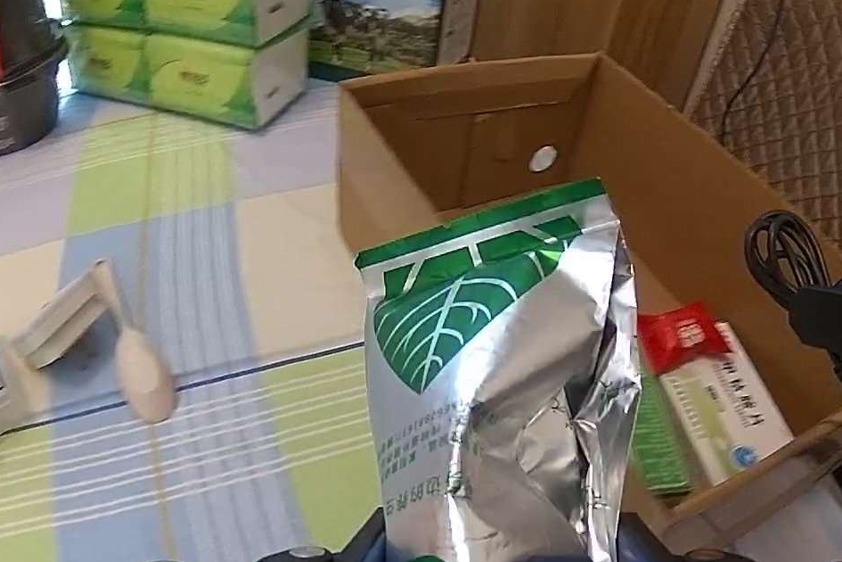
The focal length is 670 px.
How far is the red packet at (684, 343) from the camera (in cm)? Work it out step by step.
True size ≈ 3.5 cm
Edge pixels: (675, 309), (689, 362)
Size in pixels = √((689 - 675)² + (362 - 309)²) = 55 px
Distance from the camera = focal length × true size / size in pixels = 670 × 3.5 / 55 = 42.6 cm
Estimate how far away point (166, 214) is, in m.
0.468
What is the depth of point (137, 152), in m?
0.511
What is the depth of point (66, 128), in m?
0.521
